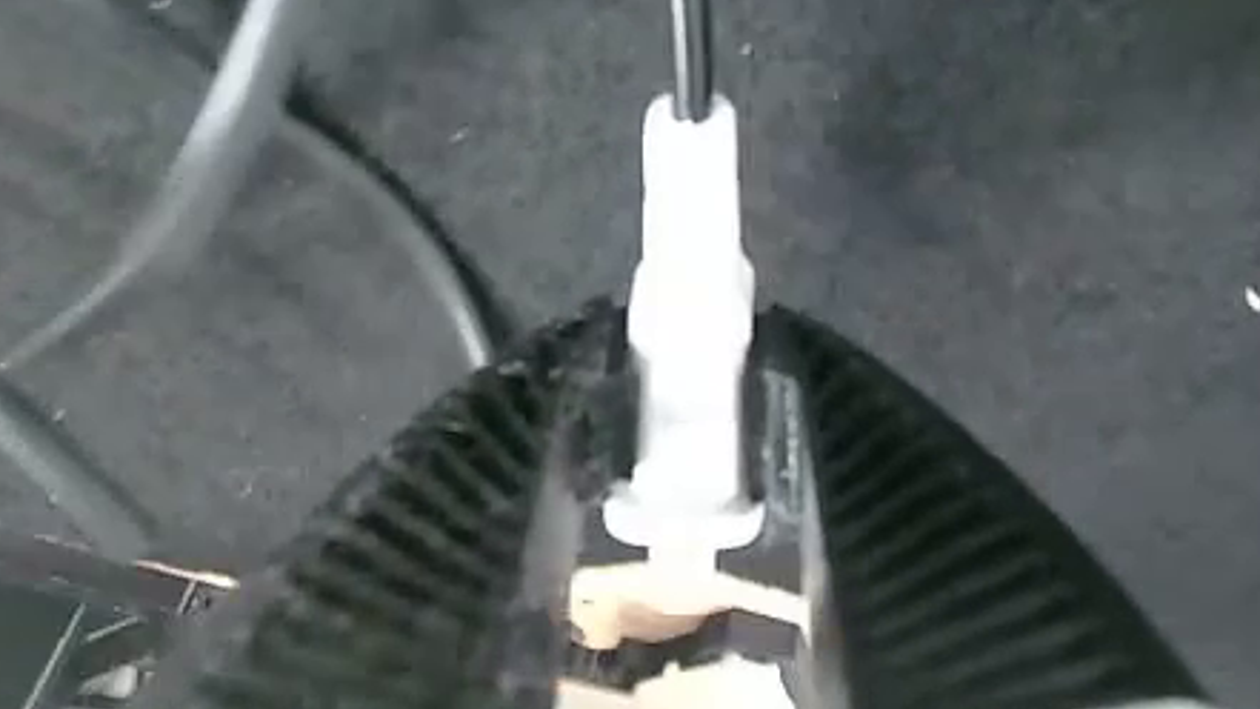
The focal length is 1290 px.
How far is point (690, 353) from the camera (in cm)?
12.5
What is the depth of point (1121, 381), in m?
0.16
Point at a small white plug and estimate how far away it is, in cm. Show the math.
Position in the image: (684, 507)
Endpoints: (684, 124), (684, 561)
Apparent size = 561 - 124 = 437 px
Physical size ≈ 4.4 cm
Distance = focal length × physical size / apparent size = 1290 × 4.4 / 437 = 13.0 cm
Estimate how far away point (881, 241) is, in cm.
15.0
